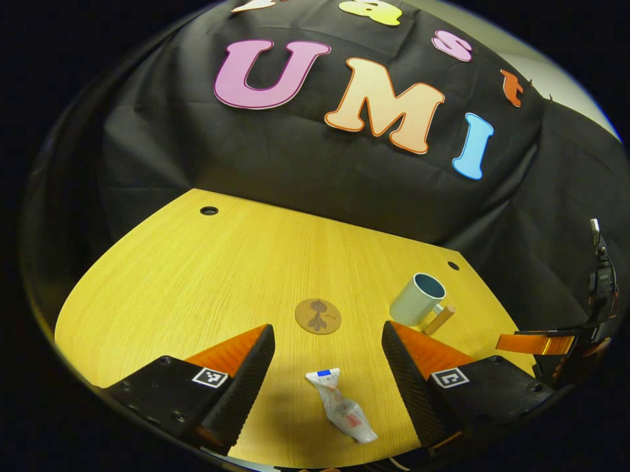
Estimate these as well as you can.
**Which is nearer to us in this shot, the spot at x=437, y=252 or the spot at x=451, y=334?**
the spot at x=451, y=334

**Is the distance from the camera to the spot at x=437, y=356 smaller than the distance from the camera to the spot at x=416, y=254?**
yep

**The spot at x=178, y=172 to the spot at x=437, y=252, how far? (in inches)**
roughly 39.4 in

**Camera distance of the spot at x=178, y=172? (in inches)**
roughly 22.5 in

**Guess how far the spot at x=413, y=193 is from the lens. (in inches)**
roughly 25.4 in

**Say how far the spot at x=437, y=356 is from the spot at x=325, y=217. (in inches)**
roughly 25.8 in

